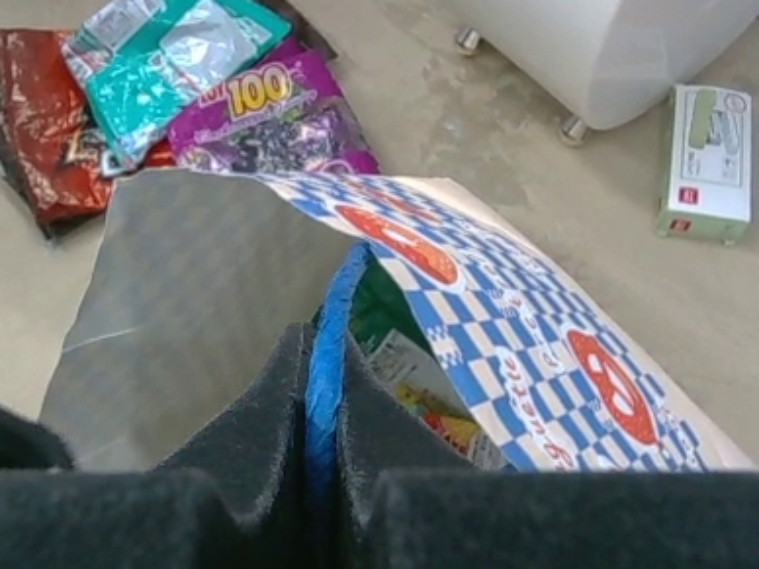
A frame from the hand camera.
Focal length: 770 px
Turned upside down by a half turn, would the image show the box at (711, 159) in its right half?
no
In an unaltered print of this photo, which half, left or right, should you tell a friend to check for the box at (711, 159)?
right
